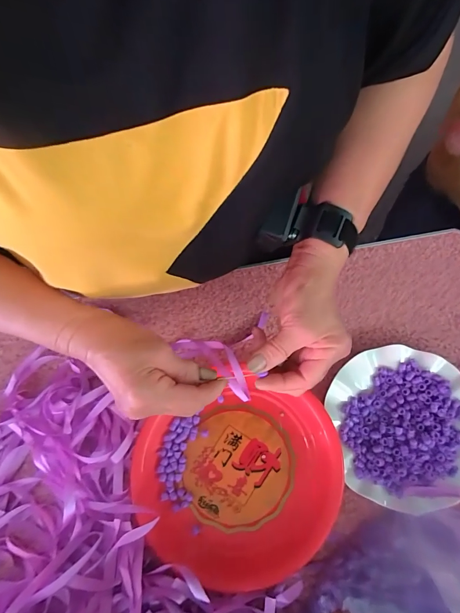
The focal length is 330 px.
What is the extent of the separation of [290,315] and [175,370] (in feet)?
0.371

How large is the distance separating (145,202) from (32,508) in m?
0.369

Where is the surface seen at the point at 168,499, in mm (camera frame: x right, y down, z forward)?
(-69, 221, 360)

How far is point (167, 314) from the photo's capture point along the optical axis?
0.466 m

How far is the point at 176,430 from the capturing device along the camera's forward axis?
1.274 feet

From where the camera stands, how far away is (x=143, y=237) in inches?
9.32

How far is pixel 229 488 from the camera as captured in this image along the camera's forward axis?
1.177 feet

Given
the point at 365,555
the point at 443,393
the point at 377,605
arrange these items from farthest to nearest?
the point at 443,393 → the point at 365,555 → the point at 377,605

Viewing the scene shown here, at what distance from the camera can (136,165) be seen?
198 millimetres

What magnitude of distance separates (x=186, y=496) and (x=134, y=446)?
8.3cm

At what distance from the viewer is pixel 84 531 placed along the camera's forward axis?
33.9 centimetres

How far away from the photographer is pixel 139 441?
378 millimetres

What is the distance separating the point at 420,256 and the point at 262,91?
38.6 cm

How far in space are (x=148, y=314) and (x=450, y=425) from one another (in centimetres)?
40.4

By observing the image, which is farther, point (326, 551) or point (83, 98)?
point (326, 551)

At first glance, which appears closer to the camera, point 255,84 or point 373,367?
point 255,84

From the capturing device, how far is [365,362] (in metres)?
0.393

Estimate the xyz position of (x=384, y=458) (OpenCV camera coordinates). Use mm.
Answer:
(176, 174, 343)

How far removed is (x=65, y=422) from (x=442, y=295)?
0.509m

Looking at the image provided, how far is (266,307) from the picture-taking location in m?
0.456

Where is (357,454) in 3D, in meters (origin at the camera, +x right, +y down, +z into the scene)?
(0.146, 0.171, 0.350)

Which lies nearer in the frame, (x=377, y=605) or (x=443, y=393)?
(x=377, y=605)

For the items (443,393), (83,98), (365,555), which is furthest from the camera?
(443,393)
